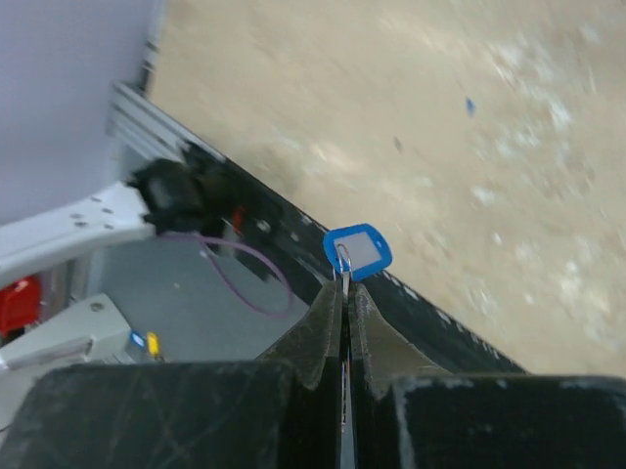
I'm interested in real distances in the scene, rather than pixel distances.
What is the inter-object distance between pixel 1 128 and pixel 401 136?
59.8 centimetres

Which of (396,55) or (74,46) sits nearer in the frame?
(396,55)

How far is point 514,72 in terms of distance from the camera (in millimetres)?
394

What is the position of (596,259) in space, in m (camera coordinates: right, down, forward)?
(0.270, 0.024, 0.381)

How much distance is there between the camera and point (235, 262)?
0.66 m

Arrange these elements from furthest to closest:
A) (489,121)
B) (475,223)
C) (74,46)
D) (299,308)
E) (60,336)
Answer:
(60,336)
(74,46)
(299,308)
(475,223)
(489,121)

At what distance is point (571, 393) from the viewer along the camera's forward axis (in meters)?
0.03

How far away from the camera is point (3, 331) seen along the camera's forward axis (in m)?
1.18

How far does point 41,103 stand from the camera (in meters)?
0.69

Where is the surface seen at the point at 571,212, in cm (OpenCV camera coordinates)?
(24.9, -2.1, 38.6)

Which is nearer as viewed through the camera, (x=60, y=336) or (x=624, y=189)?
(x=624, y=189)

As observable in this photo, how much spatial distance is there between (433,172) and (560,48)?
16.5 centimetres

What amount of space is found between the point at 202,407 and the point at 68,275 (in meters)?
1.15

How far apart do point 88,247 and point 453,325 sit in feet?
1.38

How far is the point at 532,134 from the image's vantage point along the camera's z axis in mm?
394

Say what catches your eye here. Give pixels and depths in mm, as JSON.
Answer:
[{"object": "bright blue oval tag", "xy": [357, 250], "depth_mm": 154}]

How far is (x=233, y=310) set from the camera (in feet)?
2.25

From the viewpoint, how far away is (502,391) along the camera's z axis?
3.2 centimetres
